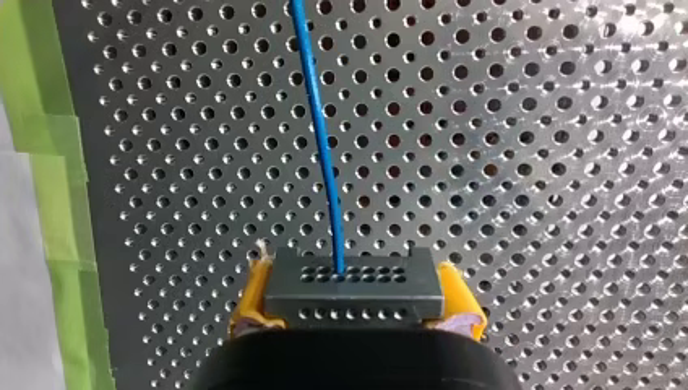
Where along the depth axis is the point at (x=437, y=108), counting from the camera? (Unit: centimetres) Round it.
30cm
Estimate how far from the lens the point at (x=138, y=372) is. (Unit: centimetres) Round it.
39cm
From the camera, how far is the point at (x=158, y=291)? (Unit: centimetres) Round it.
36cm
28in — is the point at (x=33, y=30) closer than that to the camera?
yes
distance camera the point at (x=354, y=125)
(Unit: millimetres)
310mm
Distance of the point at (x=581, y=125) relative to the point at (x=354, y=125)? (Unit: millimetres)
137mm
